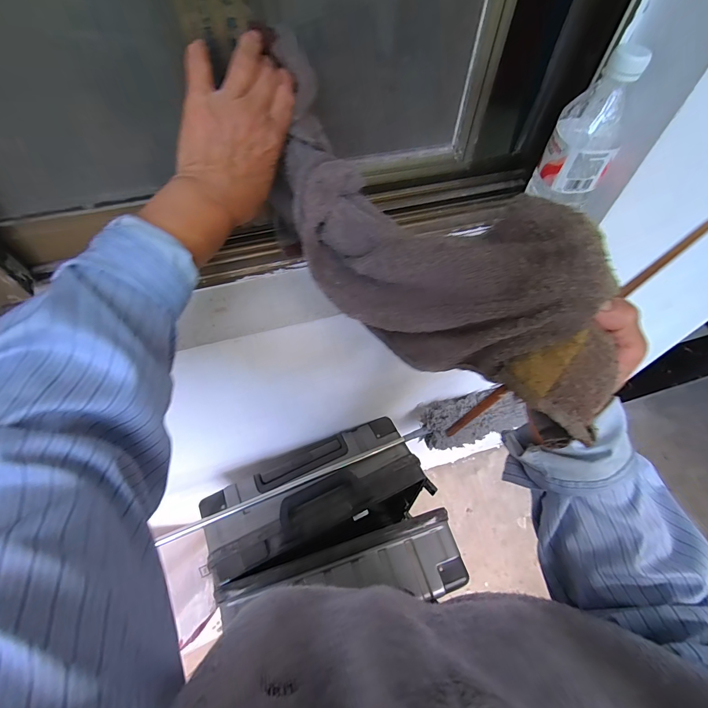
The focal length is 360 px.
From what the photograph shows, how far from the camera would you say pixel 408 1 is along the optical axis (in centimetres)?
35.7

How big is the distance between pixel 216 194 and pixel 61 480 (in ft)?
0.732

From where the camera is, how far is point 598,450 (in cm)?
26.4

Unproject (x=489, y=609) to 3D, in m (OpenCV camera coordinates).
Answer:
(0.104, 0.196, 0.277)

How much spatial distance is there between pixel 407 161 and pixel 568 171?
0.192m

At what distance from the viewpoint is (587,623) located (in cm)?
25.8

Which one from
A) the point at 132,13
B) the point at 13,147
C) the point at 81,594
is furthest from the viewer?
the point at 132,13

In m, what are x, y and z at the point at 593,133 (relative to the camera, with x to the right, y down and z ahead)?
(0.240, -0.221, 0.362)

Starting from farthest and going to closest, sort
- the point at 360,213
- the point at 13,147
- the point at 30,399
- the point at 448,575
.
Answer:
the point at 448,575, the point at 13,147, the point at 360,213, the point at 30,399

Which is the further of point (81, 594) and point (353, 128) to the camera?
point (353, 128)

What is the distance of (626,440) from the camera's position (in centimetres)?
27.0

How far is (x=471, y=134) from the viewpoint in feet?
1.549

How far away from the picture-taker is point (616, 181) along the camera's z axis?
1.351 ft

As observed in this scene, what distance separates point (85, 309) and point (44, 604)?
0.142 m

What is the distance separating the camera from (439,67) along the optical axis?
0.407 meters

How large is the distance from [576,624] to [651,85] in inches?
19.19

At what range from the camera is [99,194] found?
1.570ft

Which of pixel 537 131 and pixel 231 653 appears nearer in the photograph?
pixel 231 653

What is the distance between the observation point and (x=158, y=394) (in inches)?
9.37

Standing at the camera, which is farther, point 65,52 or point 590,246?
point 65,52

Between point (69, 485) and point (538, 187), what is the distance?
51.0cm

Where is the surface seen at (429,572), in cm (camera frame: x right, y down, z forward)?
(12.8, 37.2, 61.6)

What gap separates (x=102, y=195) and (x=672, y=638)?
717mm
